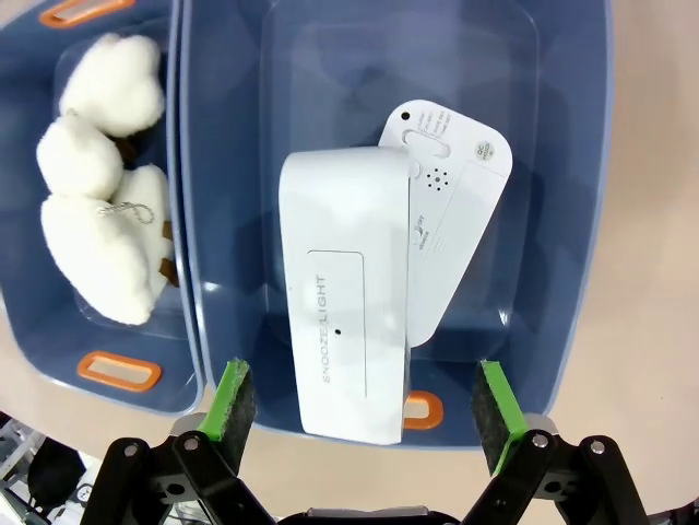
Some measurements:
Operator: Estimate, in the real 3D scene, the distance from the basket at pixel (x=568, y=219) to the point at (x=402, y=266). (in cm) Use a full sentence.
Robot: The distance separating the basket at pixel (x=568, y=219) and the point at (x=402, y=266) is roughly 10.8 cm.
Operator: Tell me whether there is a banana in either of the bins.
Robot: No, there is no banana in either bin.
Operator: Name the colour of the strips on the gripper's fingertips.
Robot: The strips on the fingertips are bright green.
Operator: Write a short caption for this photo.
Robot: Gripper above bins holding white items
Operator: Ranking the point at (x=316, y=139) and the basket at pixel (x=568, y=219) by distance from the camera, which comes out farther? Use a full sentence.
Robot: Checking the point at (x=316, y=139) against the basket at pixel (x=568, y=219), the farther from the camera turns out to be the point at (x=316, y=139).
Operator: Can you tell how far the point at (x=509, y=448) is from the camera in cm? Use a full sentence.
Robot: The distance between the lens and the point at (x=509, y=448) is 10.2 cm.
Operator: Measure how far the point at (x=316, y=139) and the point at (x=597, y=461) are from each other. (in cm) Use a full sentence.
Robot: The straight-line distance between the point at (x=316, y=139) and the point at (x=597, y=461) is 23.4 cm.
